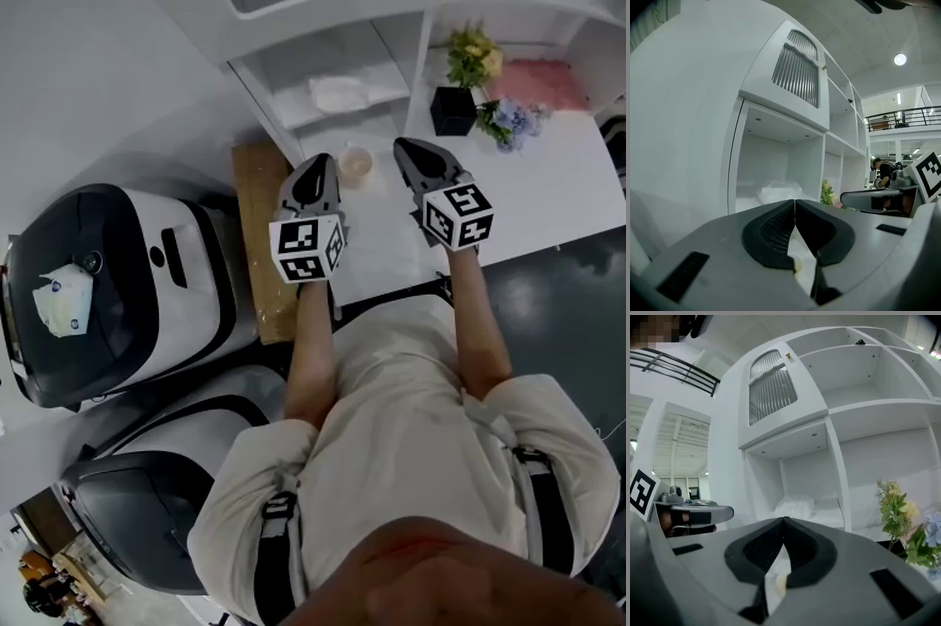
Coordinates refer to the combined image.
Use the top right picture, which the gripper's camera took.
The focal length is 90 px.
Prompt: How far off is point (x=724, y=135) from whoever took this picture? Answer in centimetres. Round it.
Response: About 16 cm.

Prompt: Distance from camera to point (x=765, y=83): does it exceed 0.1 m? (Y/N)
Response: Y.

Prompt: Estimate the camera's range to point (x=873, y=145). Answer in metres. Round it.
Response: About 3.28 m.

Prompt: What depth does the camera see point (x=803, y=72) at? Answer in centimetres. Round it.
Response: About 26 cm.

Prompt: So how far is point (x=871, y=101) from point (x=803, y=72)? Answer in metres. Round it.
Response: About 5.67 m.

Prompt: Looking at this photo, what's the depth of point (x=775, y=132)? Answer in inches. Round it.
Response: About 13 in.

